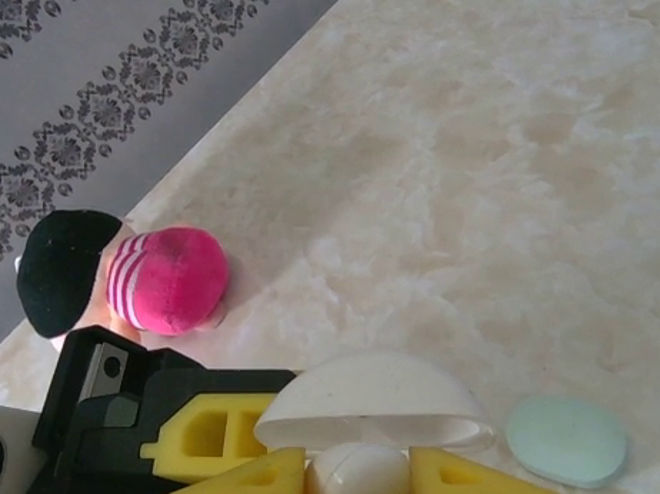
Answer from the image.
How wide is the pale mint pebble-shaped case @ (x=565, y=439), for grasping purposes? Tell me briefly.
=> Around 58 mm, I'd say.
The pale mint pebble-shaped case @ (x=565, y=439) and the tiny pale earbud @ (x=356, y=481): which is further from the camera? Answer in a sentence.
=> That's the pale mint pebble-shaped case.
